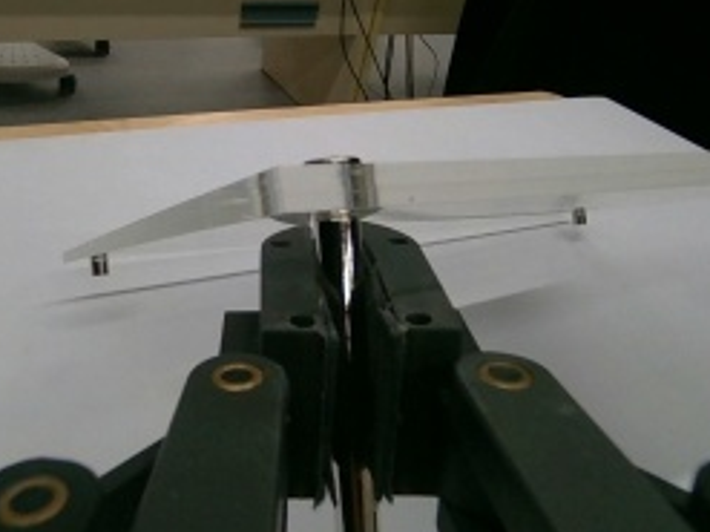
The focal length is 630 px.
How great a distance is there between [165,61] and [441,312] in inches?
83.77

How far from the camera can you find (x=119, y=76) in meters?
1.82

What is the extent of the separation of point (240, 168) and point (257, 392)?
0.35 meters

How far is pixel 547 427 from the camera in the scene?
0.07 meters

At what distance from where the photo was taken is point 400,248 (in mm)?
105

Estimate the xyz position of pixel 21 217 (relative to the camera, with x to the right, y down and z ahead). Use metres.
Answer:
(-0.184, -0.027, 0.323)

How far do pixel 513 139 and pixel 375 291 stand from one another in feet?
1.58

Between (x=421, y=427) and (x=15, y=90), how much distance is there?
188.2 cm

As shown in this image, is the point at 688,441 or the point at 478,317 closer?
the point at 688,441

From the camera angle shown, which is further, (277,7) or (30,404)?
(277,7)

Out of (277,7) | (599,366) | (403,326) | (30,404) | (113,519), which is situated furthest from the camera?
(277,7)

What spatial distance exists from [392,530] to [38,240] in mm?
224

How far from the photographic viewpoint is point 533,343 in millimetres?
332

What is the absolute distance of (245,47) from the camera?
224.6cm

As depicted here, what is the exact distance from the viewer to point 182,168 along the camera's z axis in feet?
1.30

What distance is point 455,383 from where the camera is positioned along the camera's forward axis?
0.07m

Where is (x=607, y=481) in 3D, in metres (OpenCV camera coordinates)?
(0.022, 0.019, 0.059)

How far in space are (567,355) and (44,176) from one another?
1.018ft

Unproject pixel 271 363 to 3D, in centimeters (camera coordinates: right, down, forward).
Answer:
(-1.0, 1.2, 7.4)

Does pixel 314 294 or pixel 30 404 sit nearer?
pixel 314 294

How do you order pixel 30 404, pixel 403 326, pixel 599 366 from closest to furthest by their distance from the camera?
pixel 403 326 < pixel 30 404 < pixel 599 366

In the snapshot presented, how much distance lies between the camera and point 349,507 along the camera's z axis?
9.0 centimetres

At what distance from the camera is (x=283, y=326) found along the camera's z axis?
80 millimetres
